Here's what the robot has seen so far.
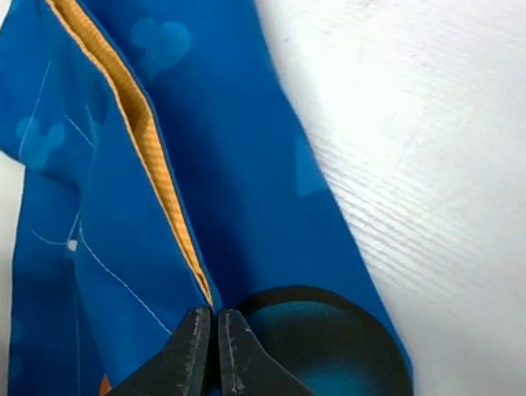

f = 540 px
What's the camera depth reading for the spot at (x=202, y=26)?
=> 28.6 centimeters.
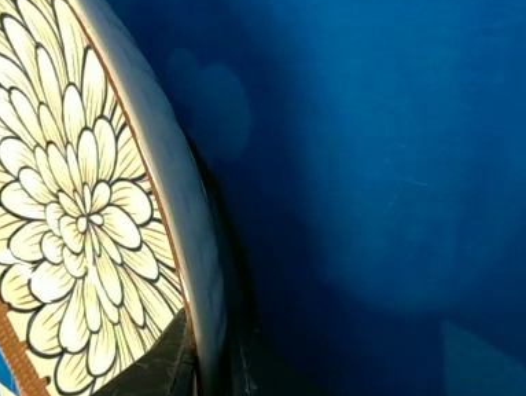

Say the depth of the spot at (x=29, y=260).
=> 23.4 centimeters.
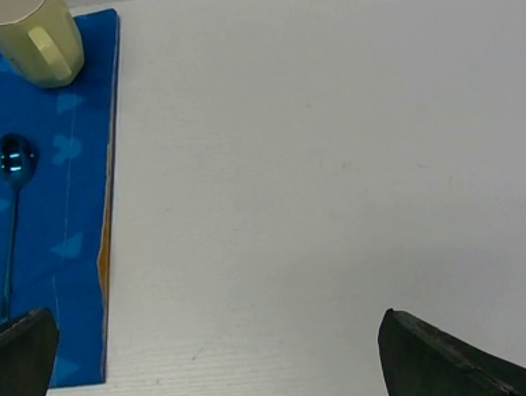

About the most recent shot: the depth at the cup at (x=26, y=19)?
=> 47.3 centimeters.
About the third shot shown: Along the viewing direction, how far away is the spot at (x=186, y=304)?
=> 46.4 centimeters.
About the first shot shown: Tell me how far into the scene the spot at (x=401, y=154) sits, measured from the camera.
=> 27.0 centimeters.
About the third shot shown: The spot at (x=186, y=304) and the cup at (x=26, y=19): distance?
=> 28.8 centimeters.
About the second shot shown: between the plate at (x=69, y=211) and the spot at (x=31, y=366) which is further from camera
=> The spot at (x=31, y=366).
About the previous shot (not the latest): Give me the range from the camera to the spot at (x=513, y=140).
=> 8.5 centimeters.
